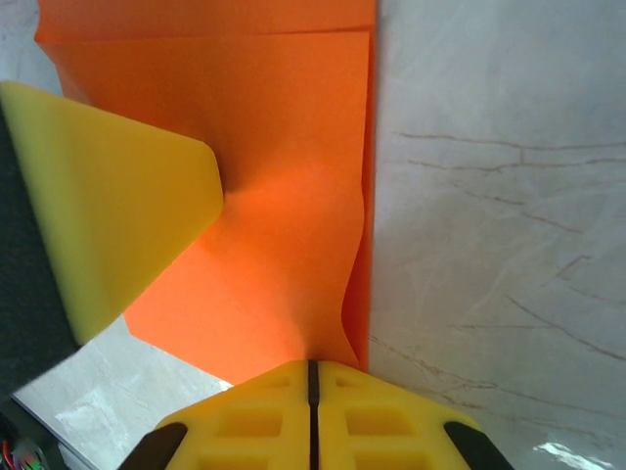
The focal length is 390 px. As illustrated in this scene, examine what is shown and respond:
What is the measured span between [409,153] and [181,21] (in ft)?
0.173

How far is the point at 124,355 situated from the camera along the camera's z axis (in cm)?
15.2

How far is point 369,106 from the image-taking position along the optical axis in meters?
0.062

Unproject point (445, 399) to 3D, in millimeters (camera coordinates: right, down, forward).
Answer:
(27, 33, 76)

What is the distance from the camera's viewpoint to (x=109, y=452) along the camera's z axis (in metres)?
0.210

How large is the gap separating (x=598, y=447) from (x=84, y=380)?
20.5cm

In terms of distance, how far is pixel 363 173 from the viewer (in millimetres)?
67

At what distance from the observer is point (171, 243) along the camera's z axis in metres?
0.067

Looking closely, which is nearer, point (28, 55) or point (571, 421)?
point (571, 421)

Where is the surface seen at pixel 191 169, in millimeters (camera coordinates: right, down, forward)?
(-22, -12, 72)

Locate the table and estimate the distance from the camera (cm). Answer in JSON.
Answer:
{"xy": [489, 246], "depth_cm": 6.1}

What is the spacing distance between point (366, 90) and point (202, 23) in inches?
1.44

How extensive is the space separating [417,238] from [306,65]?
3.5cm

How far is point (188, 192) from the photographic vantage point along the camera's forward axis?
0.232 feet

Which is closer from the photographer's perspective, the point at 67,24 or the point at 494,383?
the point at 494,383

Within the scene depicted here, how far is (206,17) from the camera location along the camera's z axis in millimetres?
73

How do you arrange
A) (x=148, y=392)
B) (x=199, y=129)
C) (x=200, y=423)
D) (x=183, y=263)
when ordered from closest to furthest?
(x=200, y=423)
(x=199, y=129)
(x=183, y=263)
(x=148, y=392)

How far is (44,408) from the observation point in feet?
0.831
